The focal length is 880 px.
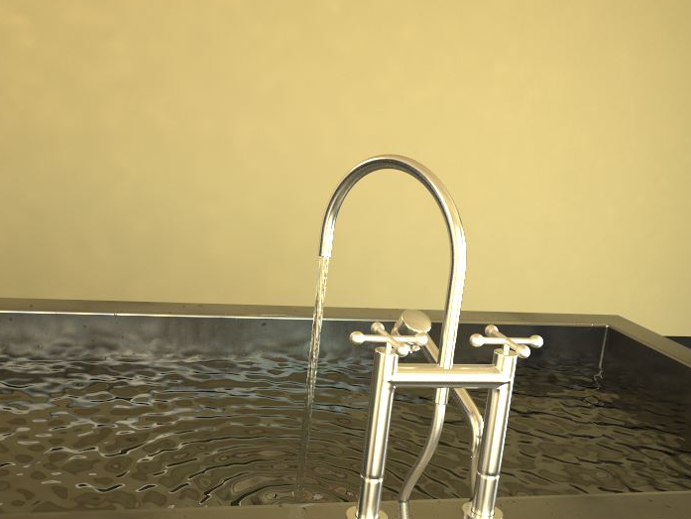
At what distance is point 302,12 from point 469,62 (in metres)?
0.93

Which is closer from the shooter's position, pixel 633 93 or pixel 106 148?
pixel 106 148

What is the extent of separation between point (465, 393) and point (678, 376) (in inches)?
40.9

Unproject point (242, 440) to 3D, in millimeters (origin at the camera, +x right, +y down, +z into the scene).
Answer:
(-189, 329, 1605)

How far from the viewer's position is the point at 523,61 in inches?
185

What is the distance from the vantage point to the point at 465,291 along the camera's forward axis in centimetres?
491

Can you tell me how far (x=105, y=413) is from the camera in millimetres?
1653

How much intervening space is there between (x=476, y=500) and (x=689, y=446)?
87cm

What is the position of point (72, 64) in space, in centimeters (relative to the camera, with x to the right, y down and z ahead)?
(-127, -91, 400)

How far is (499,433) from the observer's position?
3.79 ft

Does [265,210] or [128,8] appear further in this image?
[265,210]

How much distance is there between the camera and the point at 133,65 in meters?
4.08

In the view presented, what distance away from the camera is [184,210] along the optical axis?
14.2 feet

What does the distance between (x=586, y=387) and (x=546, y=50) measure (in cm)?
299

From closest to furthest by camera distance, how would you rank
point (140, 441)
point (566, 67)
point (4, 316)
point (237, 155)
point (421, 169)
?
point (421, 169)
point (140, 441)
point (4, 316)
point (237, 155)
point (566, 67)

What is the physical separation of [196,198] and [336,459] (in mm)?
2918

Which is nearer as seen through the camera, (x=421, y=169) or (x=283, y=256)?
(x=421, y=169)

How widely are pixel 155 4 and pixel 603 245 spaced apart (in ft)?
9.24

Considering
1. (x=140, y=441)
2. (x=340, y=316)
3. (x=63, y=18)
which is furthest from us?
(x=63, y=18)

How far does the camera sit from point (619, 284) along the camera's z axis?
521 cm

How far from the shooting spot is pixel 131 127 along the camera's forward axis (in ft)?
13.6

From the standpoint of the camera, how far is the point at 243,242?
4.45 metres

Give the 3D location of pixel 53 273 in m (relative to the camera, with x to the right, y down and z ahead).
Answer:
(-1.42, 0.07, 4.18)
